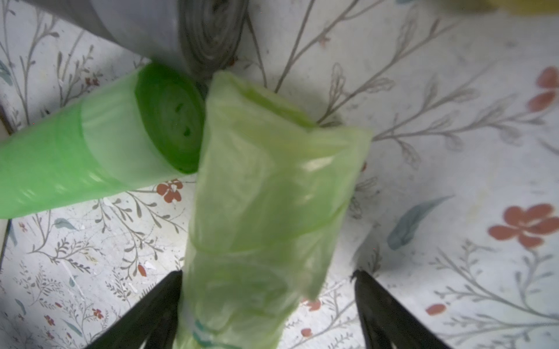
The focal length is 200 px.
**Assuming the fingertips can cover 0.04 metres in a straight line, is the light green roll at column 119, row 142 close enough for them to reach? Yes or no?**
no

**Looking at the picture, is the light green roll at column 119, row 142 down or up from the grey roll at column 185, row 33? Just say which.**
down

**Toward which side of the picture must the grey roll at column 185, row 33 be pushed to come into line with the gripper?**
right

